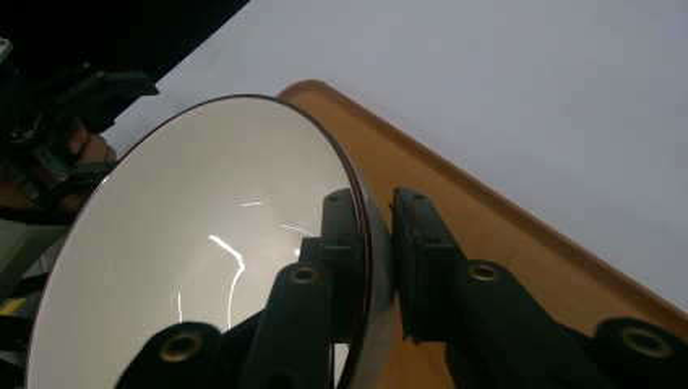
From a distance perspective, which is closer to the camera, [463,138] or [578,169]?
[578,169]

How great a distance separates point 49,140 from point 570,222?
39.8 centimetres

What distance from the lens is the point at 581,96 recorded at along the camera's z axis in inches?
10.06

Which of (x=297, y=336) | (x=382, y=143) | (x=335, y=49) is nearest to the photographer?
(x=297, y=336)

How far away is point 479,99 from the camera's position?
282mm

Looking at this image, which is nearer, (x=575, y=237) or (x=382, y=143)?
(x=575, y=237)

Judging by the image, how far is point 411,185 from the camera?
264 mm

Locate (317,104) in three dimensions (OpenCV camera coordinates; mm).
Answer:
(-25, -85, 333)

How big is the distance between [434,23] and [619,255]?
25.1cm

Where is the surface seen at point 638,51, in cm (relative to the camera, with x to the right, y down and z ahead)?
(21.6, -10.5, 25.7)

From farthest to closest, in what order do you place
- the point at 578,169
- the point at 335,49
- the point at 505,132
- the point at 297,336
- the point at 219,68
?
the point at 219,68, the point at 335,49, the point at 505,132, the point at 578,169, the point at 297,336

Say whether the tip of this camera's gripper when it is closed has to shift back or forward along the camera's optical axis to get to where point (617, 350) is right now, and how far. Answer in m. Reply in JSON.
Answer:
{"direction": "back", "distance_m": 0.061}

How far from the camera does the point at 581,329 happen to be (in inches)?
7.54

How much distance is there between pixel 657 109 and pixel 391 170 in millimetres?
181

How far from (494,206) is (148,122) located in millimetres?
386

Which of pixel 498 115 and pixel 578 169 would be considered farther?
pixel 498 115

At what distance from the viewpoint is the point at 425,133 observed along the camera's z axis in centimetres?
28.5

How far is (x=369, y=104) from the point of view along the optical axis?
0.32 metres

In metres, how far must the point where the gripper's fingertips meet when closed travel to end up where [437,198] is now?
0.15

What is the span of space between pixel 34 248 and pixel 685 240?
0.52m

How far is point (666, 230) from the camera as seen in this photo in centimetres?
20.3

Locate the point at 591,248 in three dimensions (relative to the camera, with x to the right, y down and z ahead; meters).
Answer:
(0.149, 0.033, 0.211)

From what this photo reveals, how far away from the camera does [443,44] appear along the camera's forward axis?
320mm

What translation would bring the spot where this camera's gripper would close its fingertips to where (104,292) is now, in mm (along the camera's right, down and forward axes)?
(-97, 30, 16)

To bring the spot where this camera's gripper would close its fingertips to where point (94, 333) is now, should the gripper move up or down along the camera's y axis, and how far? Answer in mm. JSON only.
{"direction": "down", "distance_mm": 41}

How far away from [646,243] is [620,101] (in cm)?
10.4

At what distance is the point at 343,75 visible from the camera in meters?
0.34
